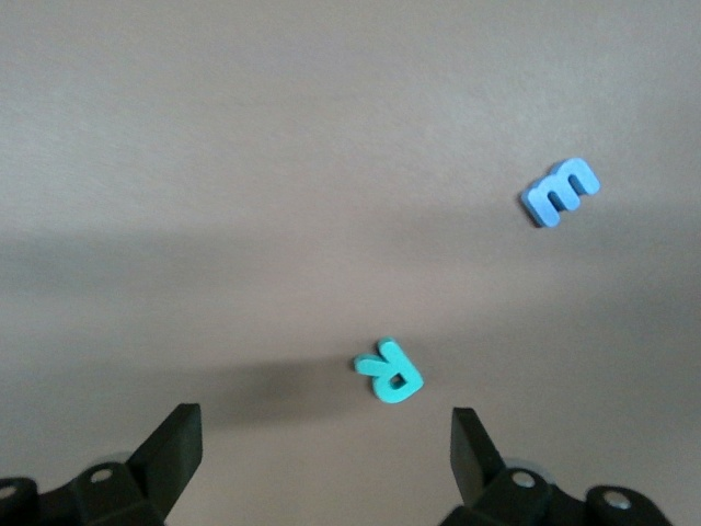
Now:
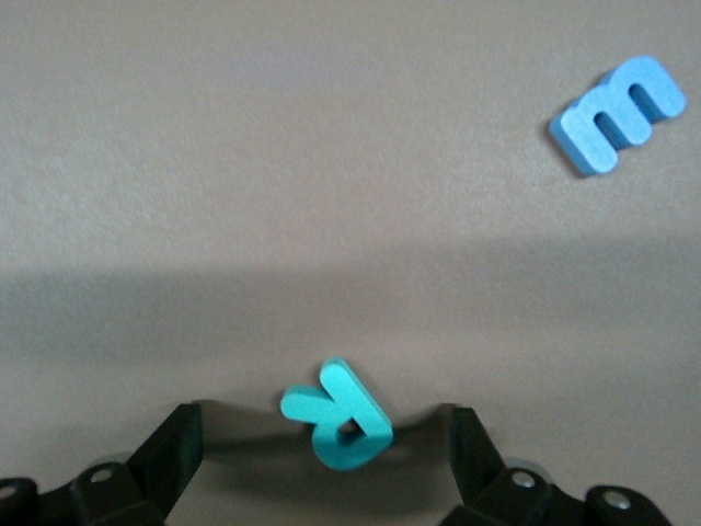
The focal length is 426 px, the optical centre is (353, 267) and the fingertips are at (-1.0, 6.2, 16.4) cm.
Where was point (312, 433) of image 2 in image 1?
[374, 381]
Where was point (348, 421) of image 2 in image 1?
[396, 375]
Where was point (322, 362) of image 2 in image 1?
[378, 339]
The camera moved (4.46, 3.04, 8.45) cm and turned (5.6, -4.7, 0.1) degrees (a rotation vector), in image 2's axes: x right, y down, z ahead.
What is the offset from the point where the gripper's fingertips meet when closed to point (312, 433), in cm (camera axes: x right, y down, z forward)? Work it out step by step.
In image 1: (374, 381)
Lens distortion: small
With the camera's turn undone = (374, 381) rotated by (-5.6, 4.7, -0.1) degrees = (411, 428)
Shift in x = 411 - 312 = 99 px
Pixels from centre = 411 - 353 = 58 px
Depth = (focal length * move right - pixels from centre * move ahead) / shift = (426 * 4.46 - 58 * 8.45) / 99 = (1899.96 - 490.1) / 99 = 1409.86 / 99 = 14.2 cm
Right of the camera = (x - centre x) * depth / focal length = (312 - 353) * 14.2 / 426 = -1.4 cm
Down from the camera = (y - centre y) * depth / focal length = (433 - 267) * 14.2 / 426 = 5.5 cm
Offset = (right, down, depth) - fingertips = (-1.4, 5.5, 14.2) - (-1.0, 6.2, 16.4) = (-0.4, -0.7, -2.2) cm
If I closed now, would that point be between the fingertips? yes
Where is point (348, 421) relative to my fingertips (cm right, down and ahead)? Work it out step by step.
In image 1: (396, 375)
Lens distortion: small
With the camera's turn undone = (396, 375) rotated by (-5.6, 4.7, -0.1) degrees = (434, 422)
Shift in x = 434 - 348 = 86 px
Pixels from centre = 434 - 353 = 81 px
Depth = (focal length * move right - pixels from centre * move ahead) / shift = (426 * 4.46 - 81 * 8.45) / 86 = (1899.96 - 684.45) / 86 = 1215.51 / 86 = 14.1 cm
Right of the camera = (x - centre x) * depth / focal length = (348 - 353) * 14.1 / 426 = -0.2 cm
Down from the camera = (y - centre y) * depth / focal length = (421 - 267) * 14.1 / 426 = 5.1 cm
Offset = (right, down, depth) - fingertips = (-0.2, 5.1, 14.1) - (-1.0, 6.2, 16.4) = (0.8, -1.1, -2.3) cm
If I closed now, would that point be between the fingertips? maybe
